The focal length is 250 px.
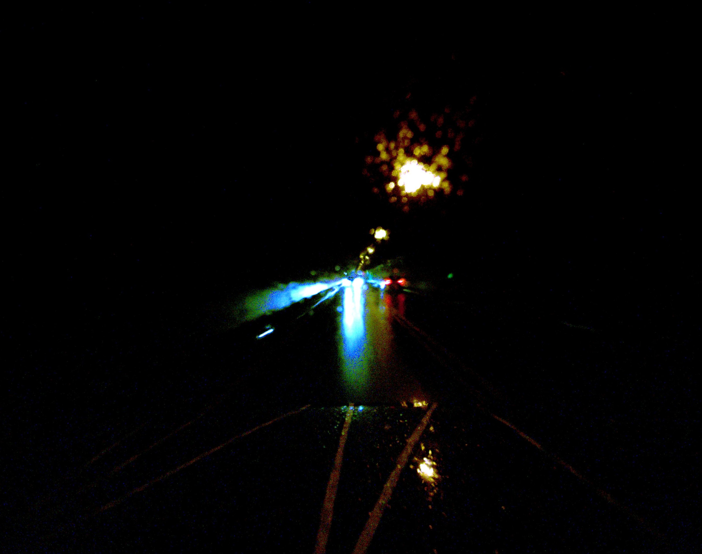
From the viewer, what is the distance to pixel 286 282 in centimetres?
1276

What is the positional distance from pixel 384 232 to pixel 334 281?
926 inches

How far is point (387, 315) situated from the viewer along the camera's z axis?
10251 millimetres

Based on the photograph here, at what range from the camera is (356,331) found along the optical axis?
7.42 metres

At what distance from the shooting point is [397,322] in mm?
8668

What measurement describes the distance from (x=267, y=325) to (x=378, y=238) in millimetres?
16124

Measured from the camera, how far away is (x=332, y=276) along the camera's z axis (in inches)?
1565

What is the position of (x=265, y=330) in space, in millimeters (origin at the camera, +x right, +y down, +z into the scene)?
(-2566, 1504, 7283)

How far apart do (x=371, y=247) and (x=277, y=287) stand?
18.1 m

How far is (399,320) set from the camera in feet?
29.4

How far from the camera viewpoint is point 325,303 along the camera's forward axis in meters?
15.6

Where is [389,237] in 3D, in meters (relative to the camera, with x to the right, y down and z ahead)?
(3.51, -3.93, 23.07)

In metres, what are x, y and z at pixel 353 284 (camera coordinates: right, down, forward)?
(0.16, 0.69, 37.23)

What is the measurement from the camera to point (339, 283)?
5105cm

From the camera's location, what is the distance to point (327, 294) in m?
21.8
